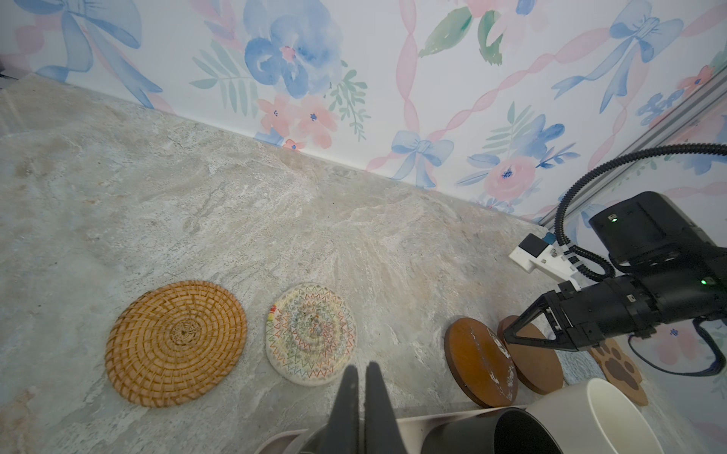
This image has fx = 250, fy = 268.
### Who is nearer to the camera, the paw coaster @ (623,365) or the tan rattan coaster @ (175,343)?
The tan rattan coaster.

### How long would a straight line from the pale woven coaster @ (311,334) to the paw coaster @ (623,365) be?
23.4 in.

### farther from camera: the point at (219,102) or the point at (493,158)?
The point at (493,158).

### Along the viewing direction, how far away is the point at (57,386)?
7.5 in.

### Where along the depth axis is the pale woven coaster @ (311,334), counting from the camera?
11.1 in.

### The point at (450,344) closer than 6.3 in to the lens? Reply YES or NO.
NO.

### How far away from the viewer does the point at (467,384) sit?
12.3 in.

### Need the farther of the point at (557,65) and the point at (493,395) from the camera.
The point at (557,65).

